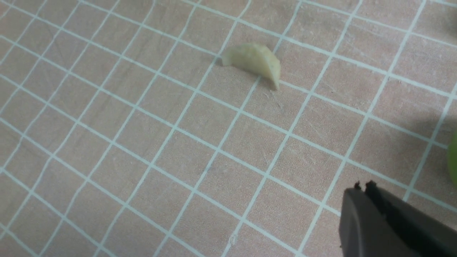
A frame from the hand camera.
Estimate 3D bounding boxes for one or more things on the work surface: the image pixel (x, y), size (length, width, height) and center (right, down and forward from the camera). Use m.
1. pale yellow wedge: [257, 59]; [0.062, 0.024, 0.030]; [0.022, -0.059, 0.284] m

